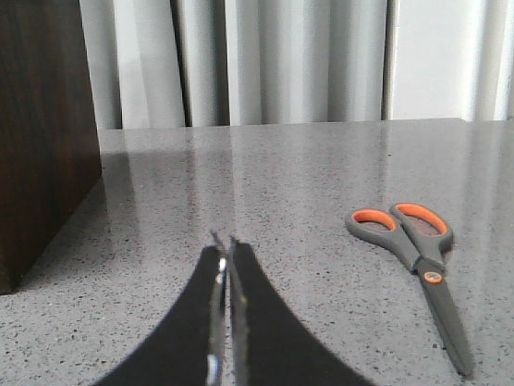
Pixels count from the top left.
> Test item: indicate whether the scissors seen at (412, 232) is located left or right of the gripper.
Pretty sure it's right.
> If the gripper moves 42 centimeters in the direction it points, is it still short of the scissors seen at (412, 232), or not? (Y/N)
N
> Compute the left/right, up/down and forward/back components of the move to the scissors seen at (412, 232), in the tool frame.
The gripper should go 14.8 centimeters right, 11.1 centimeters down and 21.0 centimeters forward.
